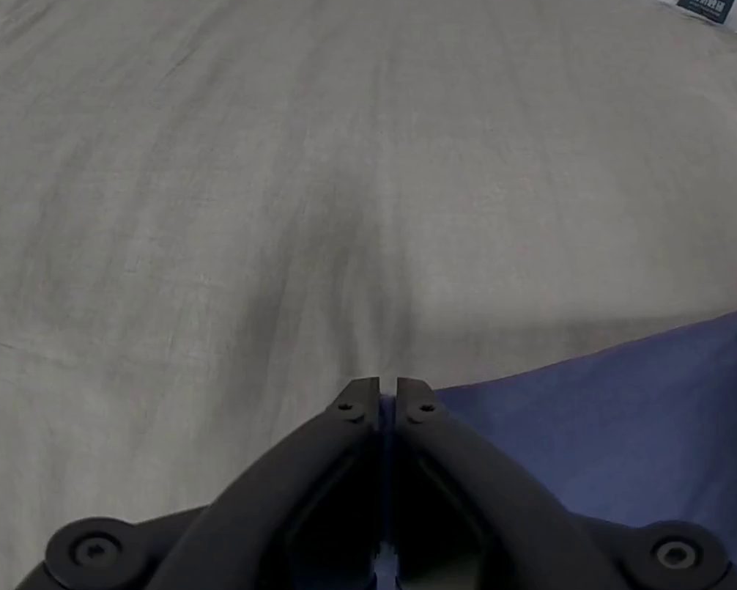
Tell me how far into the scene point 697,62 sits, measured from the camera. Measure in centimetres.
Roughly 45.7 cm from the viewpoint.
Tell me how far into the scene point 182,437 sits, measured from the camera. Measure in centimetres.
Roughly 20.4 cm from the viewpoint.
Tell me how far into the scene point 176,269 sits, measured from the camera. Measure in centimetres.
Roughly 24.2 cm from the viewpoint.
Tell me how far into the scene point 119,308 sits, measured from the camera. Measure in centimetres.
Roughly 22.7 cm from the viewpoint.
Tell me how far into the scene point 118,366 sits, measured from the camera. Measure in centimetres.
Roughly 21.4 cm from the viewpoint.
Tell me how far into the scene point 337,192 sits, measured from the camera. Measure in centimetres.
Roughly 27.6 cm from the viewpoint.
